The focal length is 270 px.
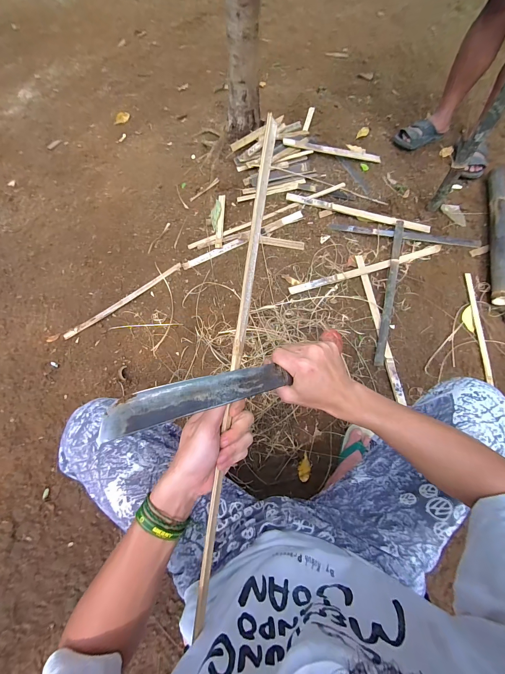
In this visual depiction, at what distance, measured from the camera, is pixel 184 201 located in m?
1.14

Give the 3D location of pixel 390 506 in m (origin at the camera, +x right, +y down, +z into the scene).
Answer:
(0.223, 0.274, 0.440)

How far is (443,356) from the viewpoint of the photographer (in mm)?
888

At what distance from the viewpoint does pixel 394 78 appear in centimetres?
161.4

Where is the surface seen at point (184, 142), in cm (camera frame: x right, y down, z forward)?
(-32.5, -92.7, 129.9)

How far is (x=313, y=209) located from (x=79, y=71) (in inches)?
77.61

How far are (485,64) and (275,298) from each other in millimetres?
1282

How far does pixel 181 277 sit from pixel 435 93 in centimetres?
180.8

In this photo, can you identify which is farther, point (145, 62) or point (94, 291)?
point (145, 62)

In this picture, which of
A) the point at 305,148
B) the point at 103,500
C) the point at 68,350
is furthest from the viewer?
the point at 305,148

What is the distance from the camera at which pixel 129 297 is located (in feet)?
3.29

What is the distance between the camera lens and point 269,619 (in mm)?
308

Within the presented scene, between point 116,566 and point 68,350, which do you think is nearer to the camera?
point 116,566

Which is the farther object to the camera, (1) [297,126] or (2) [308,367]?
(1) [297,126]

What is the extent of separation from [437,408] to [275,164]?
3.528 ft

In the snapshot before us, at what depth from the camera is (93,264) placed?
3.503ft

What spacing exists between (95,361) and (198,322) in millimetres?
369

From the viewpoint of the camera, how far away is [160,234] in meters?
1.10

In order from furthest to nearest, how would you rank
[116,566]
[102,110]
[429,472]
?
1. [102,110]
2. [429,472]
3. [116,566]

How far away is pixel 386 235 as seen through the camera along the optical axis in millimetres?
1062

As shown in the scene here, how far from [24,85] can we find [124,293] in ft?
5.87

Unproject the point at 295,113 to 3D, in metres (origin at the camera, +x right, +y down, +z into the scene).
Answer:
(0.210, -1.091, 1.334)

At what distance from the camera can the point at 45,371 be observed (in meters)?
0.91
